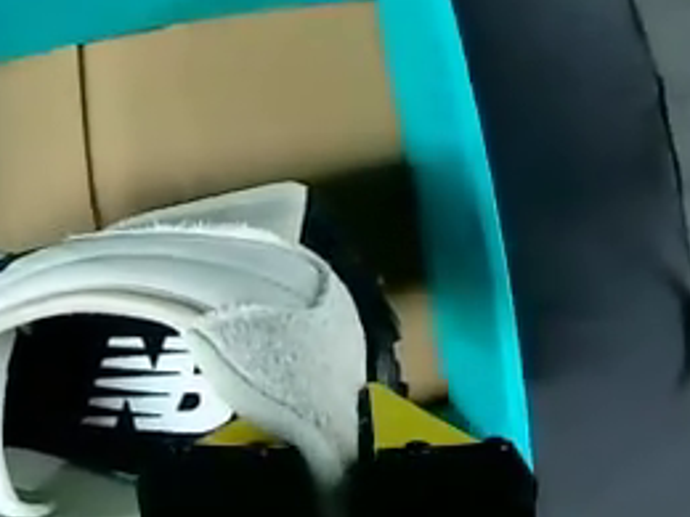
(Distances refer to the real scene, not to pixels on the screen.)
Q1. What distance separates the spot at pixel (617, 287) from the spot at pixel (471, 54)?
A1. About 7.9 in

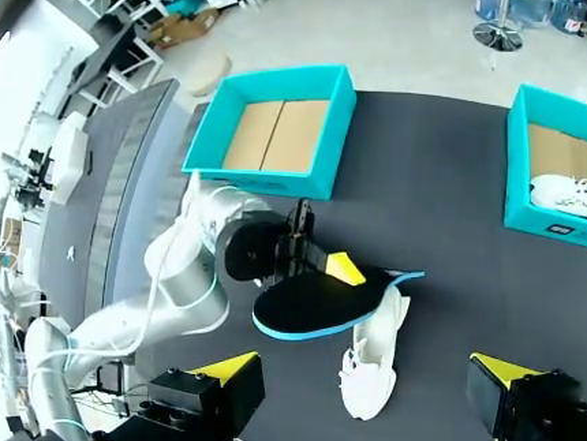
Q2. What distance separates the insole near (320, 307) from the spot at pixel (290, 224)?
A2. About 5.7 in

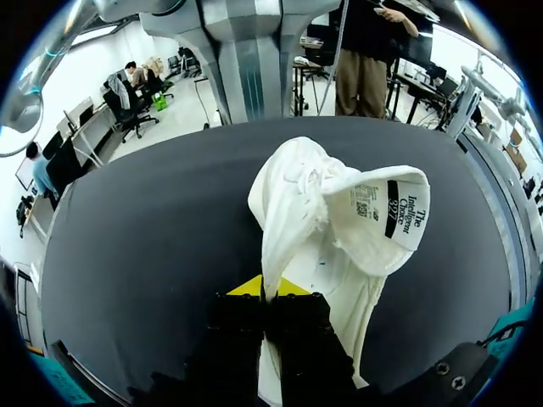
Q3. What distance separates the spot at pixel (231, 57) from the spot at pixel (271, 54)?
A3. About 5.7 in

